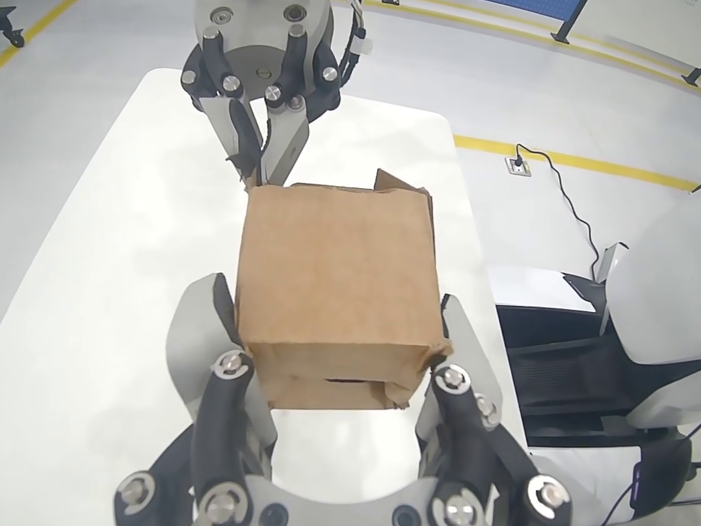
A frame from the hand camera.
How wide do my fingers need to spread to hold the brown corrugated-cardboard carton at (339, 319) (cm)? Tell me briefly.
The width of the brown corrugated-cardboard carton at (339, 319) is 6.8 cm.
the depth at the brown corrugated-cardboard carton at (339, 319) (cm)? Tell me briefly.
Looking through the camera, the brown corrugated-cardboard carton at (339, 319) is about 9.7 cm away.
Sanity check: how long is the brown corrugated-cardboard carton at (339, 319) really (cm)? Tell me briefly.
The span of the brown corrugated-cardboard carton at (339, 319) along its longest direction is 9.5 cm.
